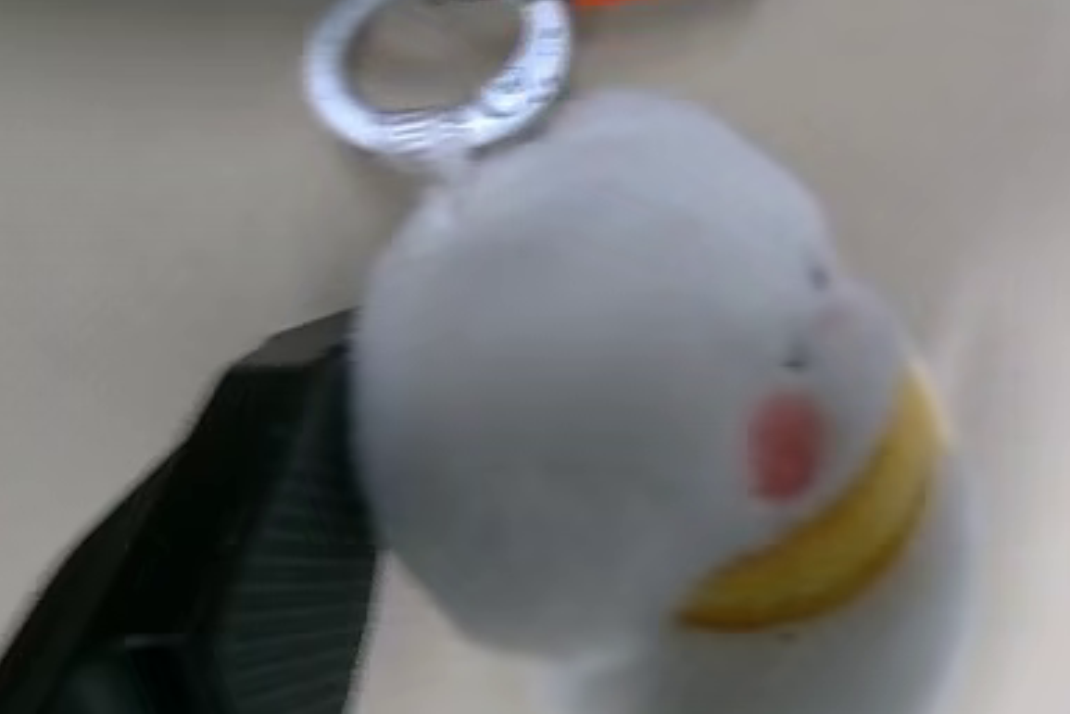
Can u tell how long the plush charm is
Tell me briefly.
63 mm.

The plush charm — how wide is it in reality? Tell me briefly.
40 mm or so.

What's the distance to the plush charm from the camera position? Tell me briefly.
It's roughly 80 mm from the lens.

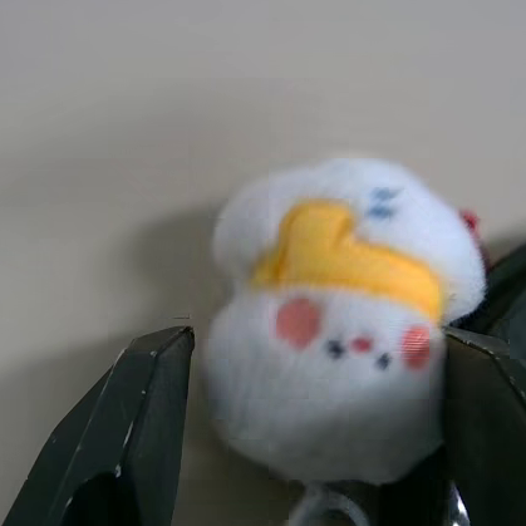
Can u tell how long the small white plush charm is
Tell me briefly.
64 mm.

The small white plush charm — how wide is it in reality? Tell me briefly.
43 mm or so.

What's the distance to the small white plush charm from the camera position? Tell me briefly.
It's roughly 85 mm from the lens.

